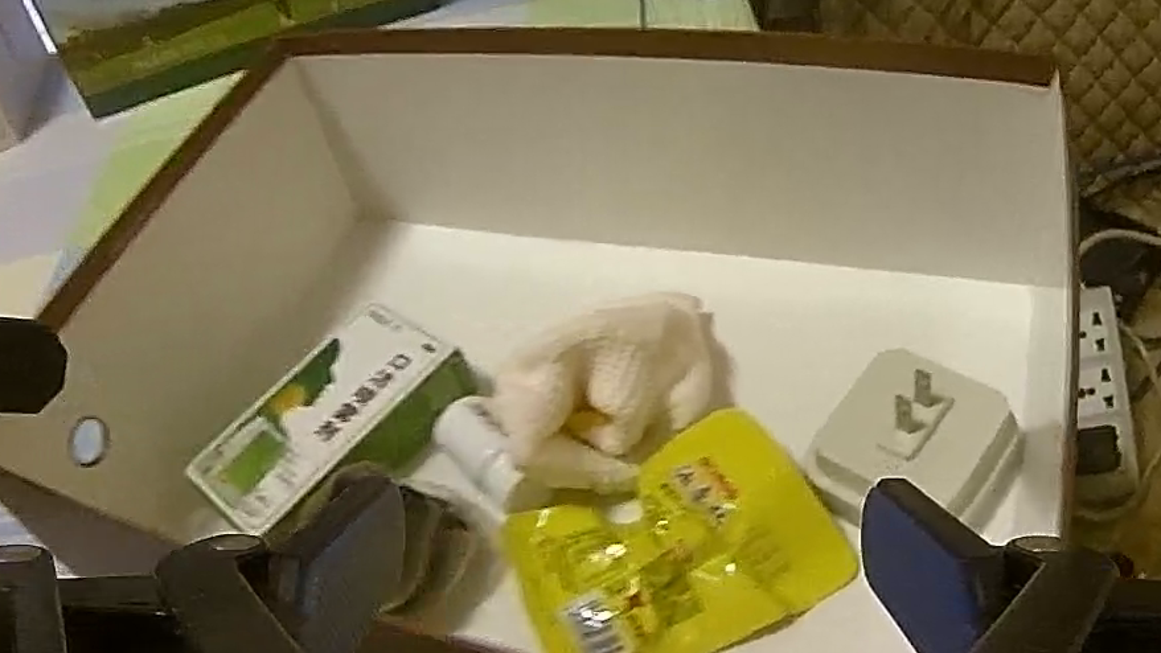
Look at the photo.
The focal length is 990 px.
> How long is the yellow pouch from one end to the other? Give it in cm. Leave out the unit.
10.5
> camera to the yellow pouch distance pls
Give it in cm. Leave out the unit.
32.4
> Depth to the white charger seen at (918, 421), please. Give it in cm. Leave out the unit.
32.6
